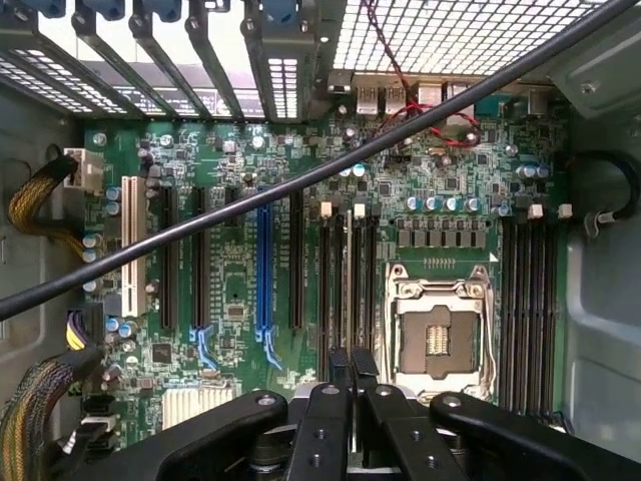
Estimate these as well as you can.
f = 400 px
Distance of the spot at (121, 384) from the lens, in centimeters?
25.5 cm.
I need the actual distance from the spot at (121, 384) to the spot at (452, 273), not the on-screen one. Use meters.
0.230 m.
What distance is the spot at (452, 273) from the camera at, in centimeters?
26.5 cm.
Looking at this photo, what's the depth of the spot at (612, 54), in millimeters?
178 mm.
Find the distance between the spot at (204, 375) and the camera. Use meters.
0.256 m.
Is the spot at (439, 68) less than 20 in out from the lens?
Yes.
